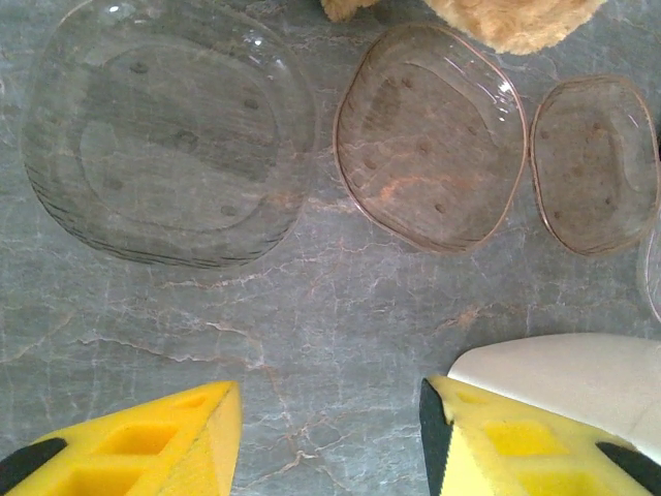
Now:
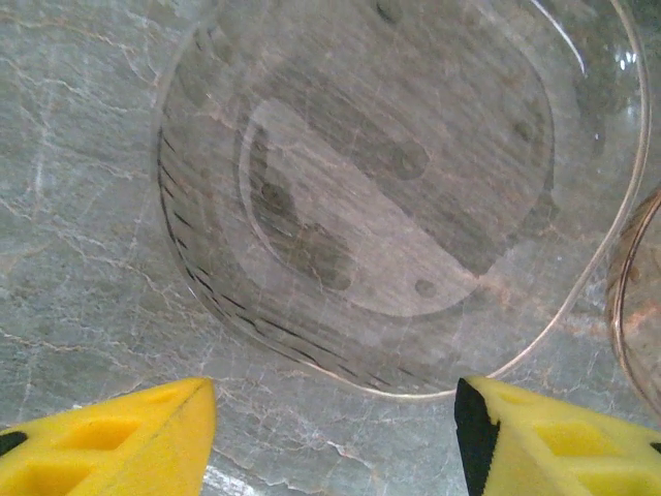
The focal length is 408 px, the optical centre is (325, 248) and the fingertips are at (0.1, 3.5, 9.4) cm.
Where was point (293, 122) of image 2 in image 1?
[107, 142]
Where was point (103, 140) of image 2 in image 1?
[2, 183]
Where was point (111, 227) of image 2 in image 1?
[22, 230]
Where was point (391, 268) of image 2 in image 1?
[202, 205]
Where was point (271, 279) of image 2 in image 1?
[130, 232]
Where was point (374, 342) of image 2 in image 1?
[209, 249]
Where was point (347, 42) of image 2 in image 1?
[122, 91]
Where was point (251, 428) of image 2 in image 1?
[152, 326]
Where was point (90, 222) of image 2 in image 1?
[9, 230]
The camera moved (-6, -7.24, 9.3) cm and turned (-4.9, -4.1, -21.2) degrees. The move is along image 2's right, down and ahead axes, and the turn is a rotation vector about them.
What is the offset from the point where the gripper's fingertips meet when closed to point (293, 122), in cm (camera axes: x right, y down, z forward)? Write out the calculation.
Same point in image 1: (107, 142)
Lens distortion: small
Without the rotation = (107, 142) rotated by (4.9, 4.1, 21.2) degrees = (195, 41)
Parallax in x = 195 - 293 = -98 px
Pixels from centre = 195 - 325 = -130 px
Depth = (focal length * move right - pixels from centre * move ahead) / parallax = (408 * (-6) - (-130) * 9.3) / (-98) = (-2448 - (-1209)) / (-98) = -1239 / (-98) = 12.6 cm
Right of the camera = (x - centre x) * depth / focal length = (293 - 325) * 12.6 / 408 = -1.0 cm
Down from the camera = (y - centre y) * depth / focal length = (122 - 248) * 12.6 / 408 = -3.9 cm
From the fingertips = (right, down, depth) - fingertips = (-1.0, -3.9, 12.6) - (0.1, 3.5, 9.4) = (-1.1, -7.4, 3.2) cm
Between the fingers? no
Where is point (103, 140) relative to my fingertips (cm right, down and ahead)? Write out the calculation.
Same point in image 1: (2, 183)
Lens distortion: small
Without the rotation = (2, 183) rotated by (4.9, 4.1, 21.2) degrees = (88, 46)
Parallax in y = 46 - 140 = -94 px
Pixels from centre = 46 - 248 = -202 px
Depth = (focal length * move down - pixels from centre * move ahead) / parallax = (408 * (-7.24) - (-202) * 9.3) / (-94) = (-2953.92 - (-1878.6)) / (-94) = -1075.32 / (-94) = 11.4 cm
Right of the camera = (x - centre x) * depth / focal length = (103 - 325) * 11.4 / 408 = -6.2 cm
Down from the camera = (y - centre y) * depth / focal length = (140 - 248) * 11.4 / 408 = -3.0 cm
From the fingertips = (right, down, depth) - fingertips = (-6.2, -3.0, 11.4) - (0.1, 3.5, 9.4) = (-6.3, -6.5, 2.0) cm
Between the fingers? no
